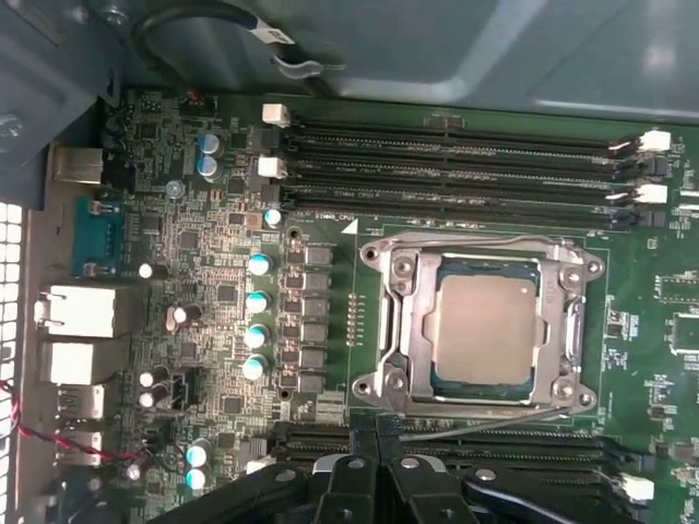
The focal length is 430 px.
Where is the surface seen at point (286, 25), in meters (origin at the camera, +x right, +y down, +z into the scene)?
(-0.020, -0.078, 0.138)

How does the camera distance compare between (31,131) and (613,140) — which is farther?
(613,140)

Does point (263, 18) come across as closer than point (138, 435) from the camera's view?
Yes

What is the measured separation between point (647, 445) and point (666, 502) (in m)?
0.026

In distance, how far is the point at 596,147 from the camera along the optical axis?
0.182 m

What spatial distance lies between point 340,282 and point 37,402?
0.389 feet

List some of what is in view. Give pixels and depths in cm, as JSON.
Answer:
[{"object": "cpu", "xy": [487, 331], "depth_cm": 17.6}, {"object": "motherboard", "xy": [218, 272], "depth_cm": 18.1}]

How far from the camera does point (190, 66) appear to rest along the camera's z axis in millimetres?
160

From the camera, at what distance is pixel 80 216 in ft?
0.550

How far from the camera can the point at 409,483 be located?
0.326ft

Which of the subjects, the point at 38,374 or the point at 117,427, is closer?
the point at 38,374

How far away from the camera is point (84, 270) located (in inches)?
6.75

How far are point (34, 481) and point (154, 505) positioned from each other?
48 mm

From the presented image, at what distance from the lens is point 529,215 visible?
18.2 cm

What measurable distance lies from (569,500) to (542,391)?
0.284 ft

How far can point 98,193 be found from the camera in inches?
6.94

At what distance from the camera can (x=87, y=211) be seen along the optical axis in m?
0.171

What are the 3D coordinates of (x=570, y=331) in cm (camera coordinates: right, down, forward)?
(9.2, 2.7, 17.8)
